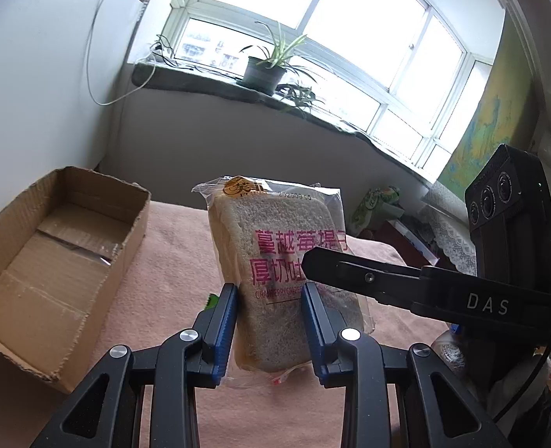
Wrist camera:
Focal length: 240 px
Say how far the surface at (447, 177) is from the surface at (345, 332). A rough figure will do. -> 149 centimeters
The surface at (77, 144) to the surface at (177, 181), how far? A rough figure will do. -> 41 centimeters
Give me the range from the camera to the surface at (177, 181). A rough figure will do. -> 78 centimeters
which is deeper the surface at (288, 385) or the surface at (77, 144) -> the surface at (77, 144)
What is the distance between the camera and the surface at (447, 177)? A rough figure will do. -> 113 centimeters
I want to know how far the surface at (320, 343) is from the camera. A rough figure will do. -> 7 centimeters
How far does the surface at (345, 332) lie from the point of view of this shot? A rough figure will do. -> 8 centimeters
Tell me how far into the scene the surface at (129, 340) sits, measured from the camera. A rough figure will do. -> 18 centimeters
